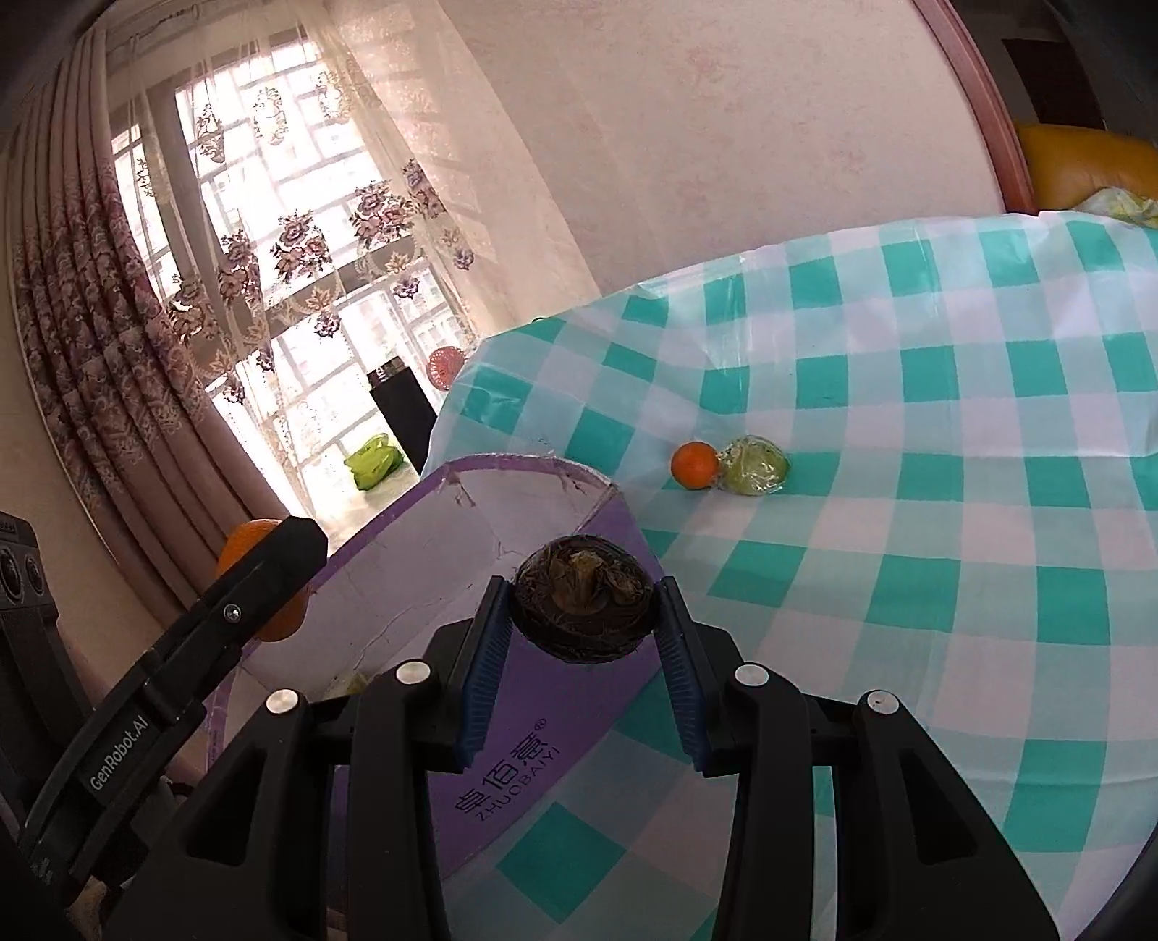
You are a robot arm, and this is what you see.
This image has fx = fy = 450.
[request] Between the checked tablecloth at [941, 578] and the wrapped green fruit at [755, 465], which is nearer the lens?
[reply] The checked tablecloth sits closer.
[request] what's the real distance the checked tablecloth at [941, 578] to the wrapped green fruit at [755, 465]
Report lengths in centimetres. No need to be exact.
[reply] Roughly 18 centimetres in a straight line.
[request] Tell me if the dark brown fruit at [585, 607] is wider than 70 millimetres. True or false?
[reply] False
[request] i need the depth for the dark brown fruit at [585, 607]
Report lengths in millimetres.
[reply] Roughly 109 millimetres.
